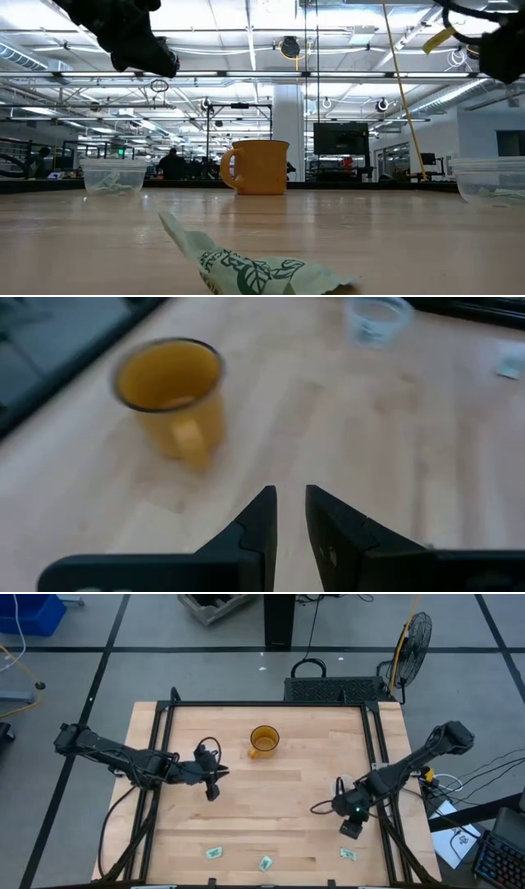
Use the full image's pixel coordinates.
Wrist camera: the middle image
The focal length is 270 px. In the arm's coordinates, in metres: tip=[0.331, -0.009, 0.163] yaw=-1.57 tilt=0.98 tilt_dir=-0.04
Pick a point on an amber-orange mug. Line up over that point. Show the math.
Amber-orange mug: pixel (168, 387)
Where the gripper would land: (264, 575)
Error right in the picture ≈ -0.126 m
Error up in the picture ≈ 0.210 m
Picture right, in the arm's axes = (cos(yaw), sin(yaw)) = (cos(-1.57), sin(-1.57)) = (0.001, -1.000)
Picture up, in the arm's axes = (-sin(yaw), cos(yaw)) = (1.000, 0.001)
Move = error right · picture right + error up · picture up = -0.126 · (0.001, -1.000) + 0.210 · (1.000, 0.001) = (0.210, 0.126) m
New position = tip + move = (0.331, -0.009) + (0.210, 0.126) = (0.541, 0.117) m
Distance to move = √(0.210² + 0.126²) = 0.245 m
Lined up to begin with (within 0.02 m)? 0.245 ≥ 0.02, so no
